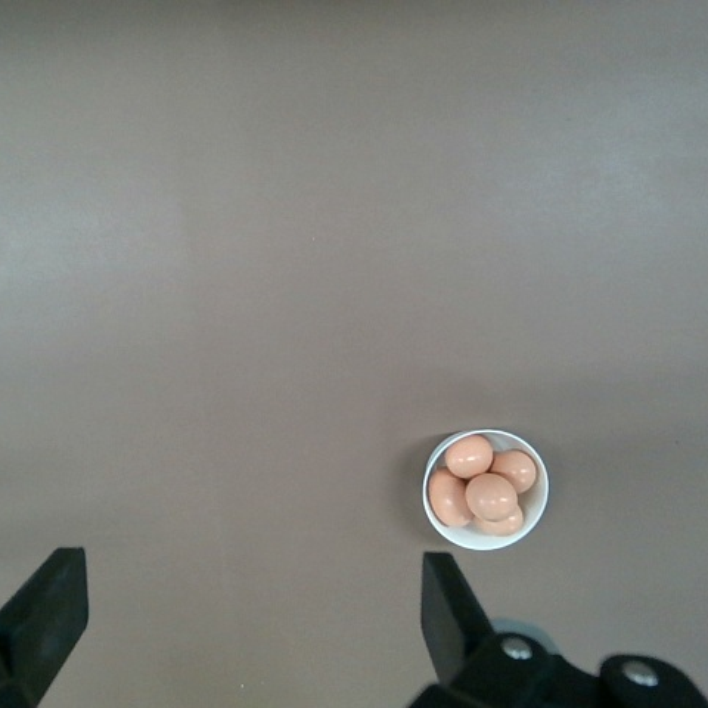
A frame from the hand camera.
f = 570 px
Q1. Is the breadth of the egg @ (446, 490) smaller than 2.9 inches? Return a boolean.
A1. True

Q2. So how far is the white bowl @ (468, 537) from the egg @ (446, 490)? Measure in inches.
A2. 2.0

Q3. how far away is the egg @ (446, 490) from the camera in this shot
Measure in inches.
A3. 21.2

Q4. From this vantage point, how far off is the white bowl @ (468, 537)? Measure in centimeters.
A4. 54.1

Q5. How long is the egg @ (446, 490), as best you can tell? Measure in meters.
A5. 0.053

